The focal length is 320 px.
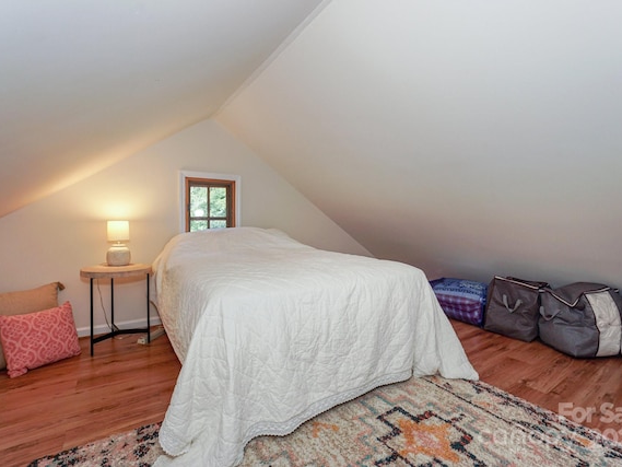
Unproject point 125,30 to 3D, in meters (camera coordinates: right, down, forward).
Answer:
(-0.55, -0.60, 0.96)

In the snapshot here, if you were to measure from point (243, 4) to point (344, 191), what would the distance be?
2334 millimetres

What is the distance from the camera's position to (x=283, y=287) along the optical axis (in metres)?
1.64

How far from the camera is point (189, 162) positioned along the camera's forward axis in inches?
130

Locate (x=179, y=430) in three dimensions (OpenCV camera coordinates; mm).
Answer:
(-548, 826, 1352)

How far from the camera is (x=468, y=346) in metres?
2.71

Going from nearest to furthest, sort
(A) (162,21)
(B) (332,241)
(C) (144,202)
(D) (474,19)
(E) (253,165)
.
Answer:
(A) (162,21) → (D) (474,19) → (C) (144,202) → (E) (253,165) → (B) (332,241)

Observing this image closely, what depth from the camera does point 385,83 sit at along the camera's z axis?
6.04 ft

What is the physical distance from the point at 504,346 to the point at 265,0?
9.89 feet

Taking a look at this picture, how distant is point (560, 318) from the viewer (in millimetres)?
2579

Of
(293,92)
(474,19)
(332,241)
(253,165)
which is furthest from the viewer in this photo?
(332,241)

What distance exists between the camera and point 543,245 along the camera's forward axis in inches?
101

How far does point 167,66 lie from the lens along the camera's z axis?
4.64ft

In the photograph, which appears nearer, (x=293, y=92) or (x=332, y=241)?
(x=293, y=92)

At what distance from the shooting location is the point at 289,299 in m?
1.58

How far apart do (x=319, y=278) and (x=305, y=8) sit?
4.45 ft

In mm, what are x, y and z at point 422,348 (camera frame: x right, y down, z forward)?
(739, 758, 2072)

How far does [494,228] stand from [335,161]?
59.8 inches

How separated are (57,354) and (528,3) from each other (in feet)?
11.0

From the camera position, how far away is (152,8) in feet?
3.09

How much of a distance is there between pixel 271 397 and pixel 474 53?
1.86 meters

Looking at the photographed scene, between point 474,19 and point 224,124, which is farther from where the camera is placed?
point 224,124
